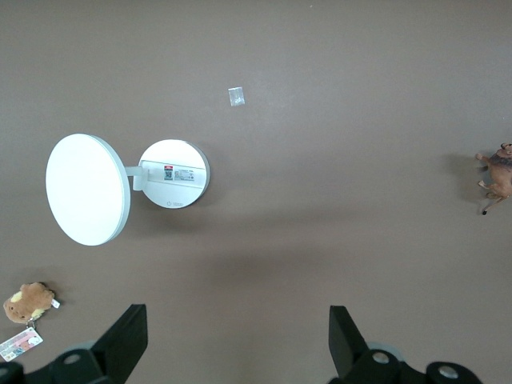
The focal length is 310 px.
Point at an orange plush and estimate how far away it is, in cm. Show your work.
Location: (27, 304)
Opposite edges: (18, 292), (40, 315)
Apparent size = sqrt((40 - 18)^2 + (315 - 292)^2) = 32 px
Real size ≈ 5.7 cm
Depth = focal length * real size / apparent size = 310 * 5.7 / 32 = 55.2 cm
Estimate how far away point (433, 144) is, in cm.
54.6
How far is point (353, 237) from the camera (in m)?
0.571
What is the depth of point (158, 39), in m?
0.524
